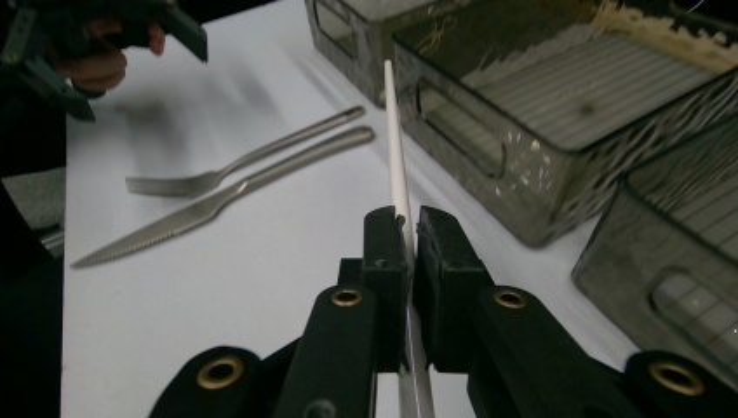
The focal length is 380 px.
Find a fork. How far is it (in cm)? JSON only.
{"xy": [194, 187], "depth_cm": 29.1}
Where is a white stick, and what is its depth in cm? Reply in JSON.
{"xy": [416, 396], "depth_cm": 8.1}
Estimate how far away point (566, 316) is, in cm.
19.3
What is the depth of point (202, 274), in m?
0.24
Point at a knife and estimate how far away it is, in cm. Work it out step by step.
Pixel: (199, 213)
Endpoints: (89, 266), (371, 130)
Size in pixels = √((371 − 89)² + (266 − 130)²) = 313 px
Physical size ≈ 22.3 cm
Depth = focal length × physical size / size in pixels = 380 × 22.3 / 313 = 27.1 cm
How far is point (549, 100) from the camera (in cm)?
30.8
